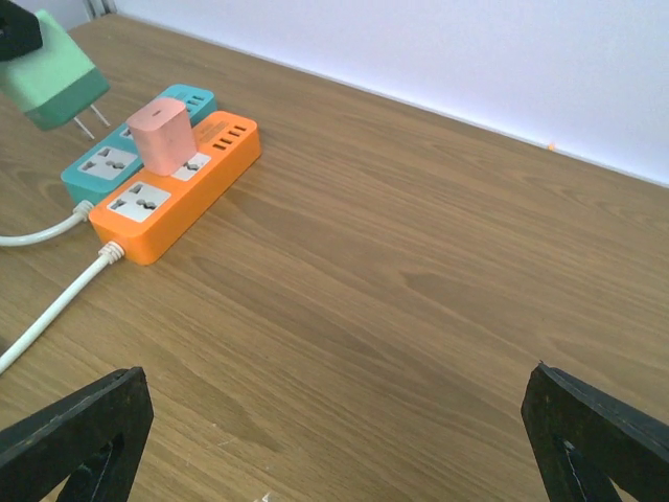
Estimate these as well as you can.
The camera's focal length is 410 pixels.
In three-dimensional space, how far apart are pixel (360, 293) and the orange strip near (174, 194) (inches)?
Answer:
6.2 in
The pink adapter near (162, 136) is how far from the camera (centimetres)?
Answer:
29.3 cm
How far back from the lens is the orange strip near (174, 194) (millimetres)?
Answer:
304 mm
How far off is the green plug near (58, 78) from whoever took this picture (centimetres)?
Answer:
20.4 cm
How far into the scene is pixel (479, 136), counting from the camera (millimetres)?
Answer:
427 mm
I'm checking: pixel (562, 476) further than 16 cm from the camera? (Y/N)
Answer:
N
